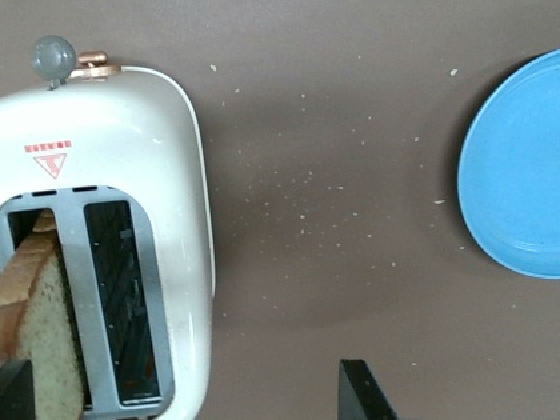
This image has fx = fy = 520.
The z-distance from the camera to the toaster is 26.5 cm.
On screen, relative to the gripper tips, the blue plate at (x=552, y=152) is higher.
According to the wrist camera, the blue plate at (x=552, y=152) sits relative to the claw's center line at 5.7 cm up.
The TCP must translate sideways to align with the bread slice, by 7.9 cm left.
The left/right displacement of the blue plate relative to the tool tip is 29.2 cm right.
